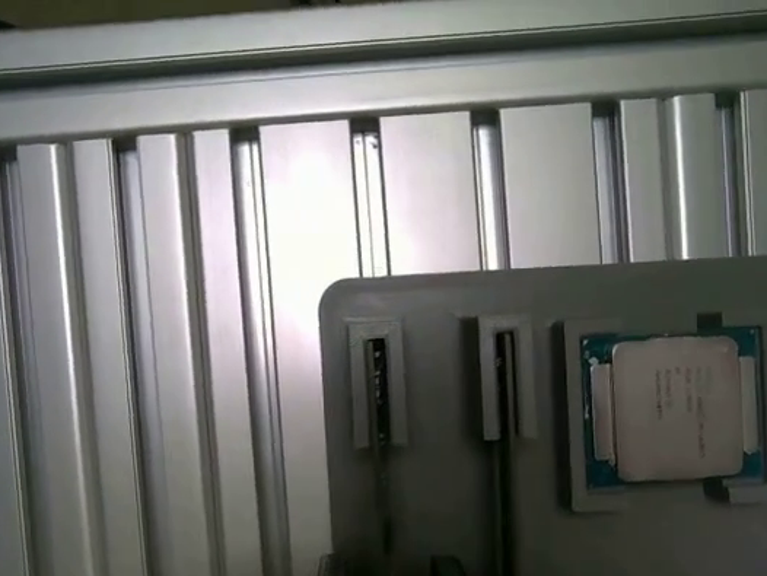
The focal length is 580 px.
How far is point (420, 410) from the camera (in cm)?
17.9
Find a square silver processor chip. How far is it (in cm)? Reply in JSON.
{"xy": [675, 385], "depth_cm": 16.5}
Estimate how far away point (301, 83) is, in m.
0.186
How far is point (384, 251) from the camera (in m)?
0.188
